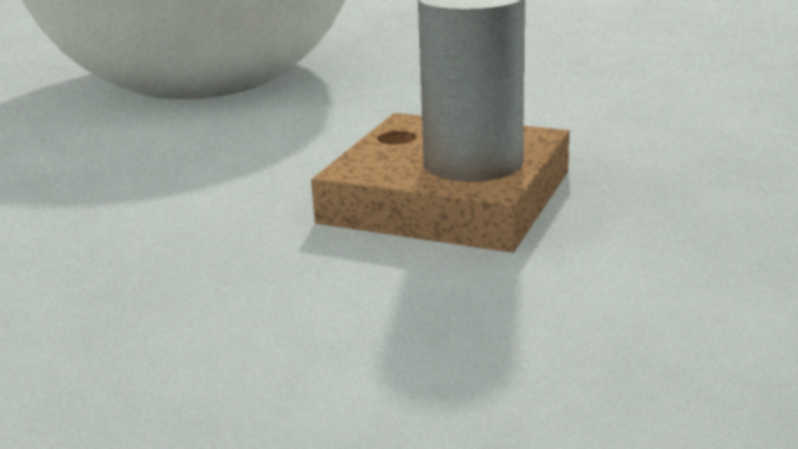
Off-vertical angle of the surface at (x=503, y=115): 0°
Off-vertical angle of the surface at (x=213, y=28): 21°
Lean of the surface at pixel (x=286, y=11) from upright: 22°
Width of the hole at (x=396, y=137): 1.6cm
